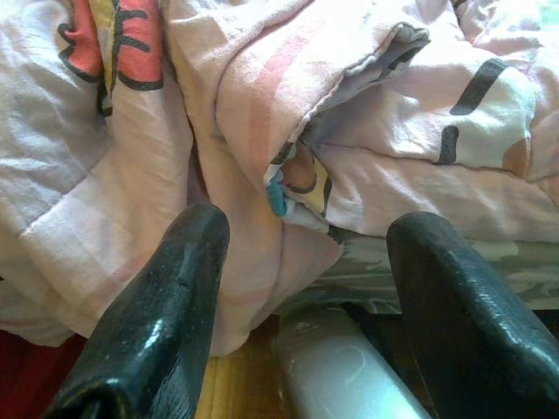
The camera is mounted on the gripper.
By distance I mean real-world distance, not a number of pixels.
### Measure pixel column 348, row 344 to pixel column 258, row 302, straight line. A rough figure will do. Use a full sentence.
Measured point to point, pixel column 348, row 344 and pixel column 258, row 302 are 7 centimetres apart.

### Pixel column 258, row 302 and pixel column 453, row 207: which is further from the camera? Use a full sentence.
As for pixel column 258, row 302 and pixel column 453, row 207, the farther away is pixel column 258, row 302.

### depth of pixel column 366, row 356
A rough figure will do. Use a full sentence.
By my estimate, pixel column 366, row 356 is 22 centimetres from the camera.

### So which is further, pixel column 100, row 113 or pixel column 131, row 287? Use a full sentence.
For pixel column 100, row 113 versus pixel column 131, row 287, the deeper object is pixel column 100, row 113.

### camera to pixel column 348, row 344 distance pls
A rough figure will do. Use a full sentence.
By my estimate, pixel column 348, row 344 is 23 centimetres from the camera.

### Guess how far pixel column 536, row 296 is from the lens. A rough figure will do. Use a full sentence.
From the viewpoint of this photo, pixel column 536, row 296 is 29 centimetres away.

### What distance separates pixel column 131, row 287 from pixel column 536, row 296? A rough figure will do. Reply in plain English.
Straight-line distance, pixel column 131, row 287 to pixel column 536, row 296: 34 centimetres.

